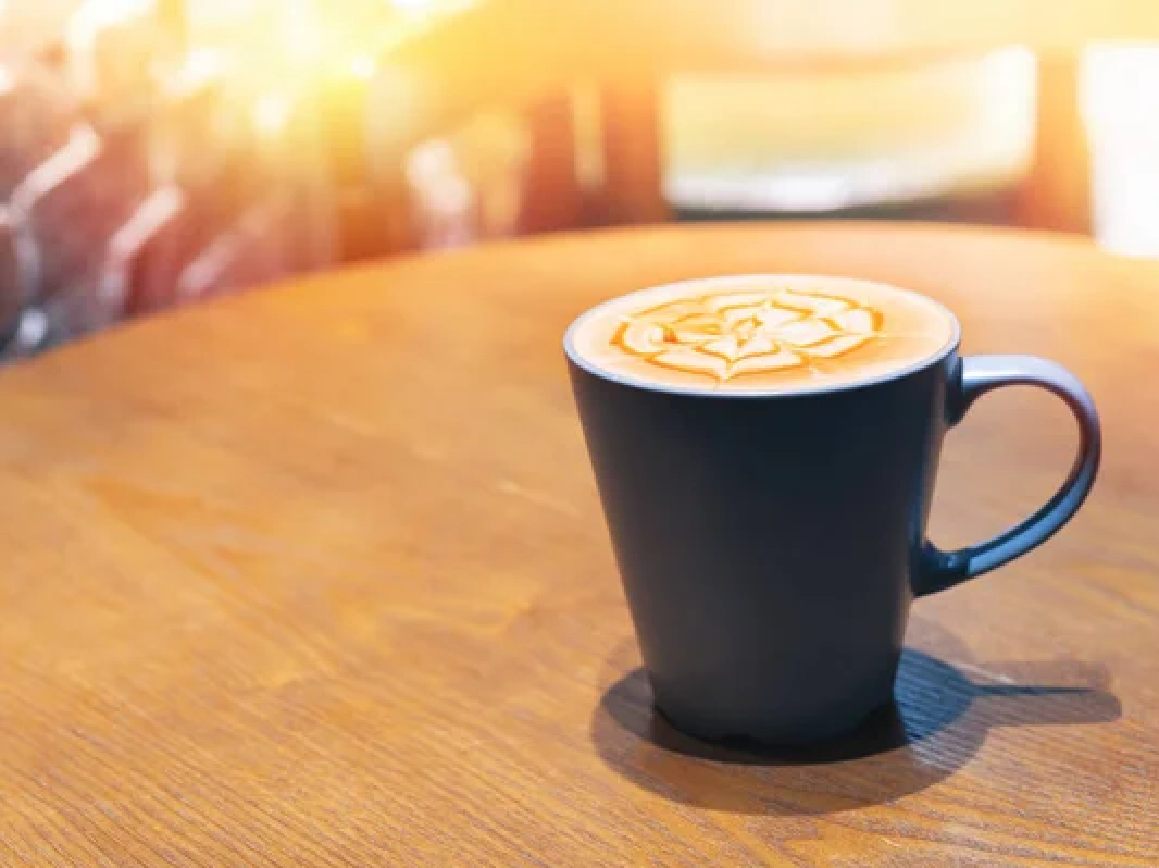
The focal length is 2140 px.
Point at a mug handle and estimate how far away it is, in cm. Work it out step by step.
Position in the image: (1057, 503)
Edge pixels: (981, 573), (1051, 362)
Span in pixels = sqrt((1051 - 981)**2 + (573 - 362)**2) = 222 px
Physical span ~ 5.4 cm
Depth = focal length * physical span / span in pixels = 2140 * 5.4 / 222 = 52.1 cm
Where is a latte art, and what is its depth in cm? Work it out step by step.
Position in the image: (759, 331)
Edge pixels: (568, 340), (955, 327)
Span in pixels = sqrt((955 - 568)**2 + (340 - 327)**2) = 387 px
Physical span ~ 9.2 cm
Depth = focal length * physical span / span in pixels = 2140 * 9.2 / 387 = 50.9 cm
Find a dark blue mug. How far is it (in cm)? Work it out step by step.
Position in the image: (792, 529)
Edge pixels: (627, 599), (1092, 403)
Span in pixels = sqrt((1092 - 627)**2 + (599 - 403)**2) = 505 px
Physical span ~ 11.7 cm
Depth = focal length * physical span / span in pixels = 2140 * 11.7 / 505 = 49.6 cm
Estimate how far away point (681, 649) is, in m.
0.512
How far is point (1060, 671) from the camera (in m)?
0.548
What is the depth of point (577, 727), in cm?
53.1
